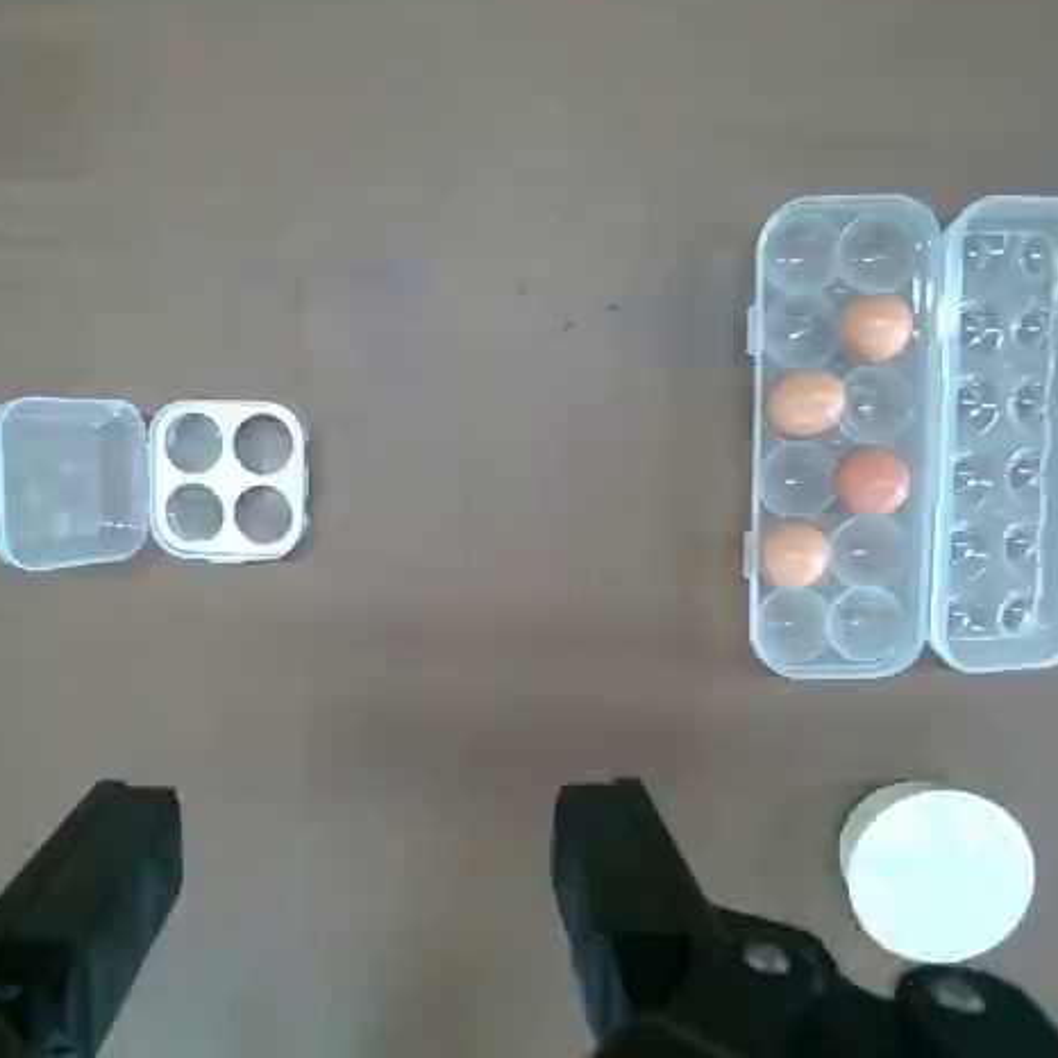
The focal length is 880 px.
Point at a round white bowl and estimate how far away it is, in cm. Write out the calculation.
Pixel: (934, 872)
Opposite edges: (841, 872), (1034, 872)
Size in pixels = 1034 - 841 = 193 px
True size ~ 12.7 cm
Depth = focal length * true size / size in pixels = 880 * 12.7 / 193 = 57.9 cm
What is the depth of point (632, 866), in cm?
10.8
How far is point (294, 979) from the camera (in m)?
0.643
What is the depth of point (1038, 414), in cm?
57.0
